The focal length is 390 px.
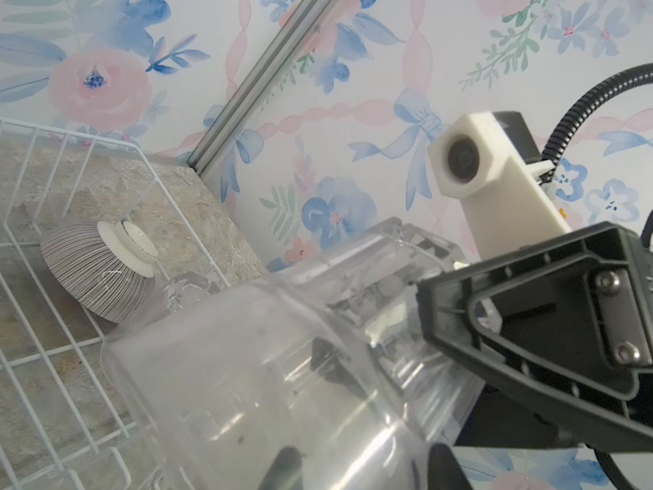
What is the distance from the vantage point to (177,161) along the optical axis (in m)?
0.80

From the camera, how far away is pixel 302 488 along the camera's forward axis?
0.08 meters

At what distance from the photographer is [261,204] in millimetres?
797

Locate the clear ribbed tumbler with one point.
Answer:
[281, 367]

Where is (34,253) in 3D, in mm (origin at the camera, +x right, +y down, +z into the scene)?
(-293, 8, 424)

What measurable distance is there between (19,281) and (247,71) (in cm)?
50.0

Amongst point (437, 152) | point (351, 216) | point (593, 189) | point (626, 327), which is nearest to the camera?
point (626, 327)

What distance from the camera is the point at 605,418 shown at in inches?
3.96

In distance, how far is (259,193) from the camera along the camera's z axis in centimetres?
79.8

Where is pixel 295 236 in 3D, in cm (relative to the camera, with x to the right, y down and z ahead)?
(-5.7, -1.4, 77.3)

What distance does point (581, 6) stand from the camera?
540 millimetres

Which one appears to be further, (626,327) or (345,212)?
(345,212)

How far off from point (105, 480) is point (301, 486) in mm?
331

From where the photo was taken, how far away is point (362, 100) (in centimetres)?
69.6

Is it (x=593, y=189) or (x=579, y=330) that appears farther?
(x=593, y=189)

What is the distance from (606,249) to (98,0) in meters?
0.58

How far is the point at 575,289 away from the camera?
0.415ft
